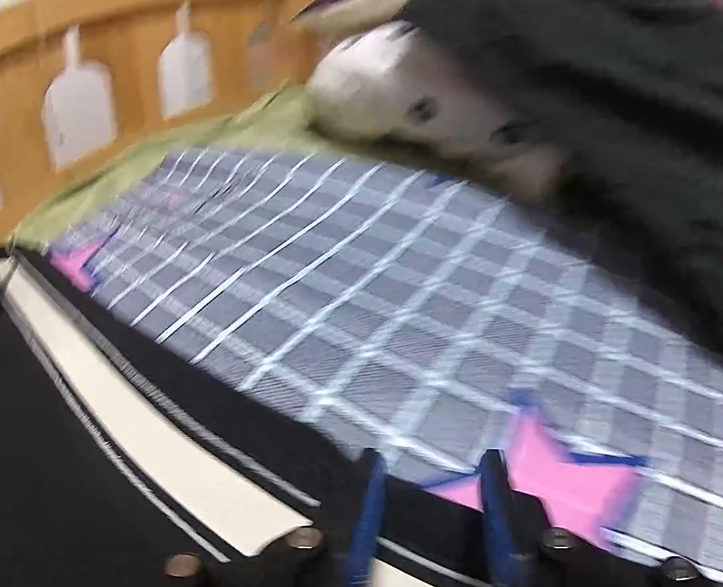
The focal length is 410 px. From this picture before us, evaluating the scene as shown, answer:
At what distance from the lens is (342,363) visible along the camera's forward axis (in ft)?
0.721

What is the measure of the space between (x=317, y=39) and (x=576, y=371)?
1.057 meters

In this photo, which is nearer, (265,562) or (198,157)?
(265,562)

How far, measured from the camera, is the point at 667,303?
0.791 ft

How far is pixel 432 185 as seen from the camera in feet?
1.213

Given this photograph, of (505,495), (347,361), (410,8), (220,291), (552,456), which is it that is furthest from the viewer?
(410,8)

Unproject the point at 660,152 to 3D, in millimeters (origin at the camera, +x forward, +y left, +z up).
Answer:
(220, -203, 111)

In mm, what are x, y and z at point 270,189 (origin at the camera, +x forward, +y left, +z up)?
(416, 98, 111)

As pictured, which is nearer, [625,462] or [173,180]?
[625,462]

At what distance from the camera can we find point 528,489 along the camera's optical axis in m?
0.150

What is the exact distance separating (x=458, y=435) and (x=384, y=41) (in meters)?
0.457

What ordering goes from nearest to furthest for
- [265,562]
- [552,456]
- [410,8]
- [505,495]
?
[265,562] → [505,495] → [552,456] → [410,8]

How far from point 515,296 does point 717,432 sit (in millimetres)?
159

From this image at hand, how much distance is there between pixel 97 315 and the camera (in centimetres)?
25.9

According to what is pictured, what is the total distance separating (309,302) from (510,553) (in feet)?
0.705

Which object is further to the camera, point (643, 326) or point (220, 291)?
point (220, 291)

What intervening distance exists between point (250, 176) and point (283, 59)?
67.5 cm

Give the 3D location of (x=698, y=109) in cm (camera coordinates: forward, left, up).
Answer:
(19.7, -22.9, 14.9)

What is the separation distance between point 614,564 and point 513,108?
1.038ft

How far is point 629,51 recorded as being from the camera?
23.1 centimetres

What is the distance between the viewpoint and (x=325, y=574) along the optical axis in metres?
0.066

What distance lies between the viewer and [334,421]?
0.189 meters

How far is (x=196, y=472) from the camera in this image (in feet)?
0.525
